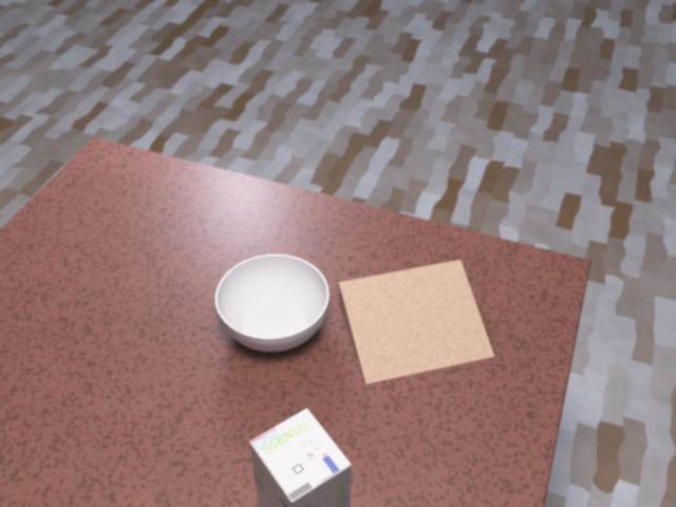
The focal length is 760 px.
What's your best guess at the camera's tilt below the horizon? 45 deg.
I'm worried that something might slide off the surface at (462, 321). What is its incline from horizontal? 18 deg.
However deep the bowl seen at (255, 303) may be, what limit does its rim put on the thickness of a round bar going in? 10 centimeters.
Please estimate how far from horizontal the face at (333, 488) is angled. 90 deg.
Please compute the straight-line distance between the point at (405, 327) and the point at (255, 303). 15 centimeters.
